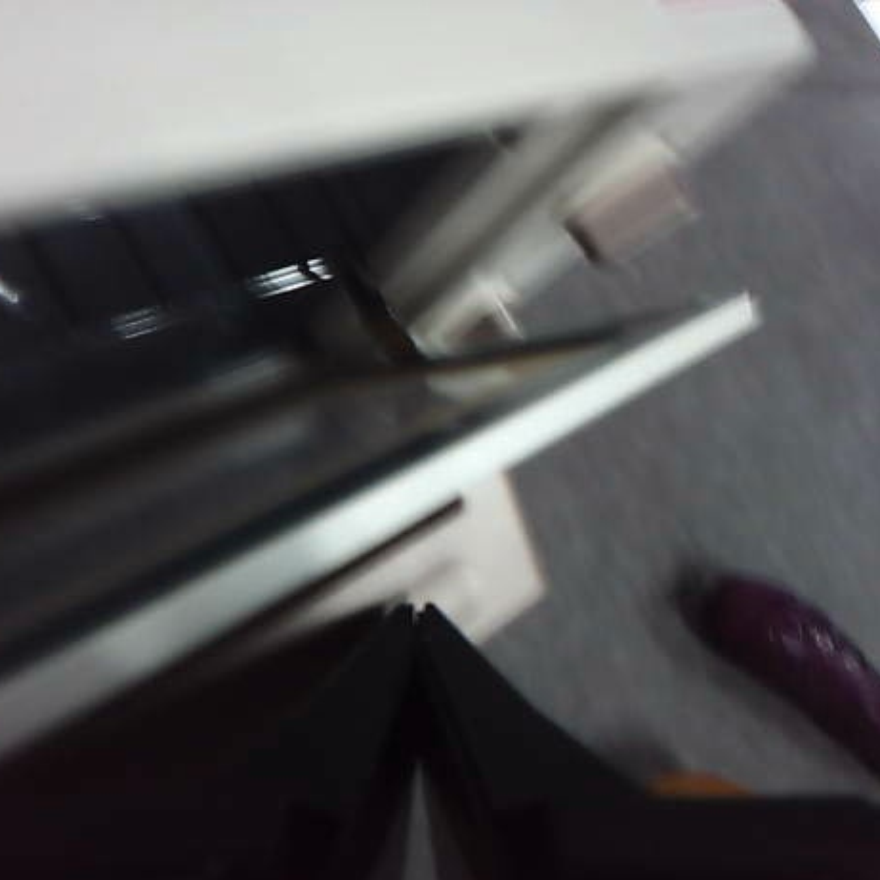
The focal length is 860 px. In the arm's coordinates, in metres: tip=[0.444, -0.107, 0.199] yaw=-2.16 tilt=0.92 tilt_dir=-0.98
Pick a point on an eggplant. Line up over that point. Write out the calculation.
Eggplant: pixel (772, 634)
Where the gripper would land: (153, 797)
Gap right in the image: about 0.260 m
Gap up in the image: about 0.077 m
Image right, in the arm's axes = (cos(yaw), sin(yaw)) = (cos(-2.16), sin(-2.16)) = (-0.556, -0.831)
Image up, in the arm's axes = (-sin(yaw), cos(yaw)) = (0.831, -0.556)
Move = gap right * image right + gap up * image up = 0.260 * (-0.556, -0.831) + 0.077 * (0.831, -0.556) = (-0.081, -0.259) m
Target = tip + move = (0.444, -0.107) + (-0.081, -0.259) = (0.363, -0.366) m
Length of the move = sqrt((-0.081)^2 + (-0.259)^2) = 0.271 m
Lined up before the move (within 0.02 m)? 0.271 >= 0.02, so no
